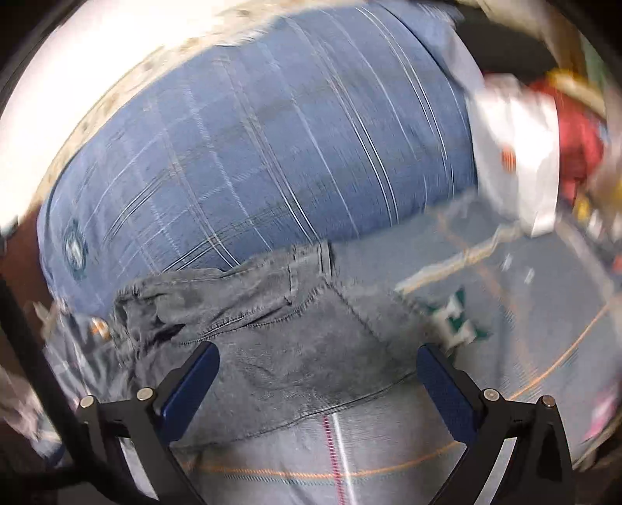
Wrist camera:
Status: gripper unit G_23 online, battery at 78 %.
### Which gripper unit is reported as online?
The unit reported as online is G_23.

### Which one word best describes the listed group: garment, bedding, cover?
Textiles

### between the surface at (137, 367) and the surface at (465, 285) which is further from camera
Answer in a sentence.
That's the surface at (137, 367).

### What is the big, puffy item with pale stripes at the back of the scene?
It looks like a pillow.

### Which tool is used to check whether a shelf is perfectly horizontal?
A spirit level

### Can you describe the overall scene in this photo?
A gripper with two dark jaws reaches over a rumpled, cloth-covered surface that looks like a bed. Folded denim clothing lies in the middle, with a cushioned item behind it. Bags and assorted clutter sit off to the right.

